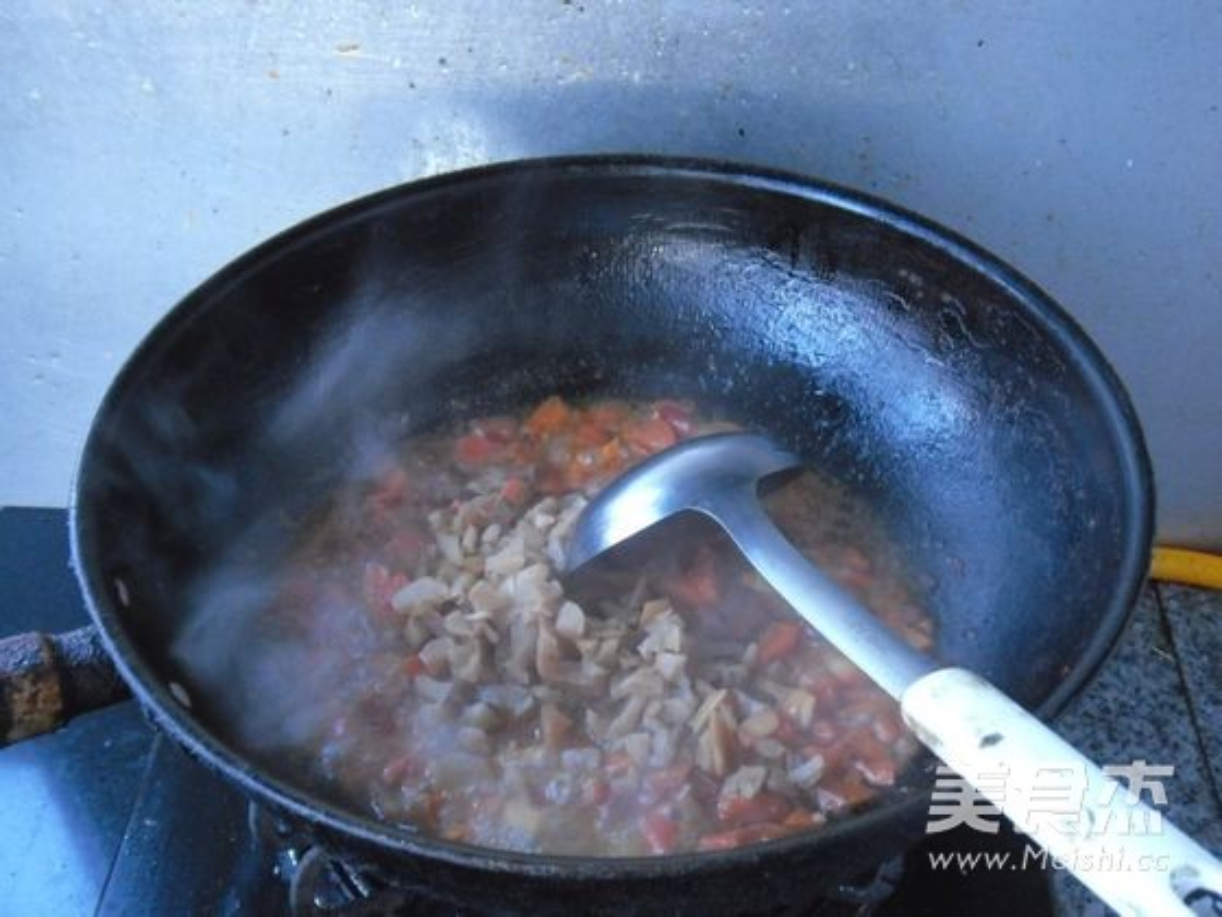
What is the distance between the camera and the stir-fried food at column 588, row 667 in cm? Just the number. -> 60.2
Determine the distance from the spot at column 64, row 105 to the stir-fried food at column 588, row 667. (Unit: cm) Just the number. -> 31.0
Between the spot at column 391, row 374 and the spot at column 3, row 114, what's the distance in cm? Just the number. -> 18.6
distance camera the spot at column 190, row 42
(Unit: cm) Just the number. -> 67.5
